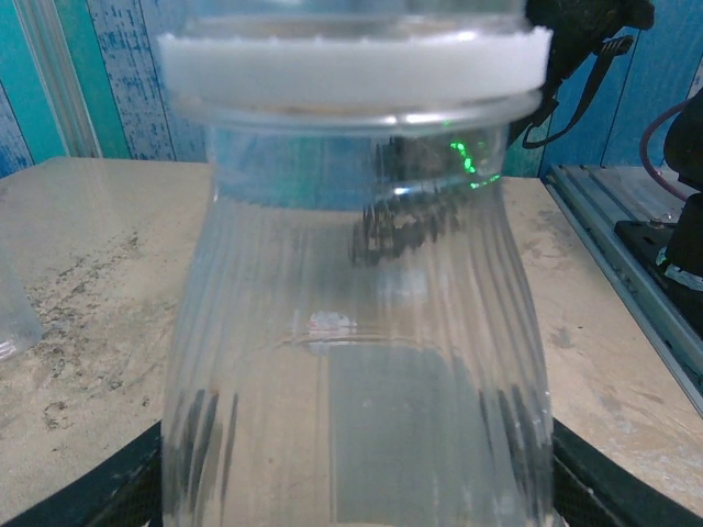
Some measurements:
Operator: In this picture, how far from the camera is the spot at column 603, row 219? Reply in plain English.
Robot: It's 0.455 m away.
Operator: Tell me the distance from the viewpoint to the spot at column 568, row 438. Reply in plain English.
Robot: It's roughly 0.068 m from the lens.
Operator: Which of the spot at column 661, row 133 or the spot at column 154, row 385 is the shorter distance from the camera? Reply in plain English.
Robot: The spot at column 154, row 385, it seems.
